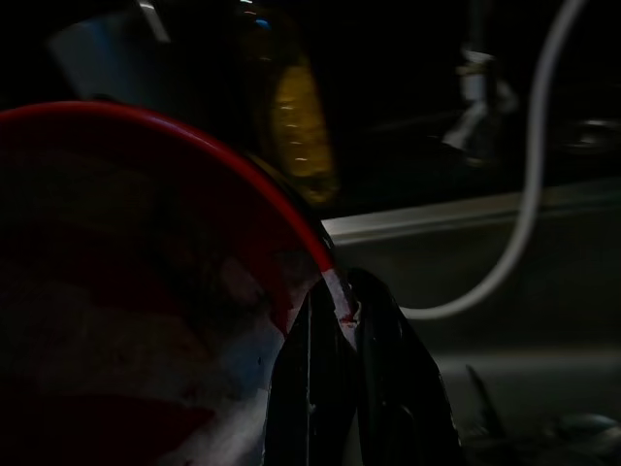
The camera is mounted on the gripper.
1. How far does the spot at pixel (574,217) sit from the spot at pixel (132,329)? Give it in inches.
15.2
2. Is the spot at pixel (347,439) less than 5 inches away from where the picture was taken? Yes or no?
Yes.
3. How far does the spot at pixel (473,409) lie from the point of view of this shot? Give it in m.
0.419
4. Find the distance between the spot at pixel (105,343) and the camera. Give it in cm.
16.0
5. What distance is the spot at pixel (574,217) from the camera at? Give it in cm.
36.8
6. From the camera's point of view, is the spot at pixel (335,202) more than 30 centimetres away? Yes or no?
Yes.
